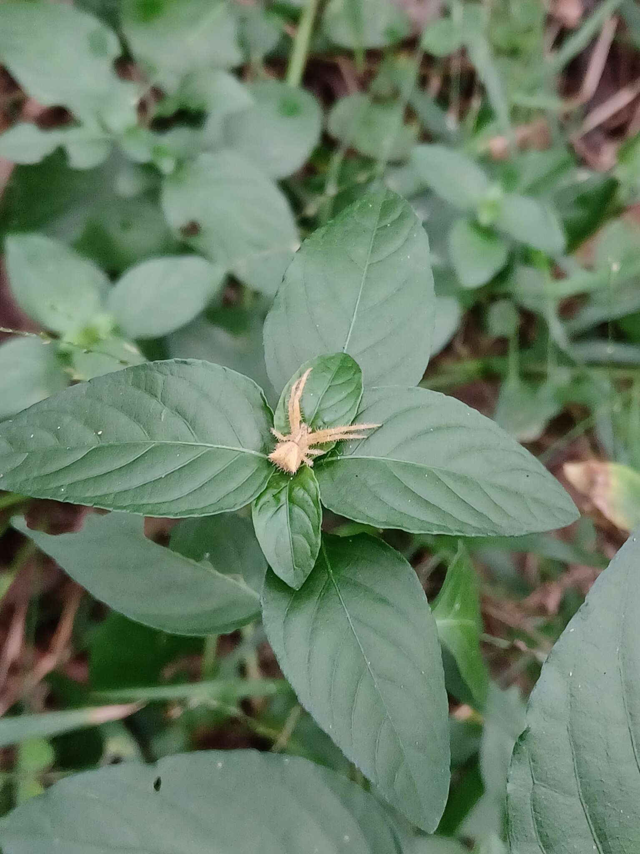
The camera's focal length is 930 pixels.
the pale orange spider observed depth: 15.7cm.
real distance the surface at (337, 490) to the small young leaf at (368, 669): 2.9cm.
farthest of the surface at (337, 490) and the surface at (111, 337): The surface at (111, 337).
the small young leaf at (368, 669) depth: 15.1cm.
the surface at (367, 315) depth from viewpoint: 16.6cm.
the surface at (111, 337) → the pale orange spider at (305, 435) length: 7.1cm.
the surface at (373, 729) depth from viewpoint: 14.8cm.
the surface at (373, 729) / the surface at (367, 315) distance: 7.0cm.
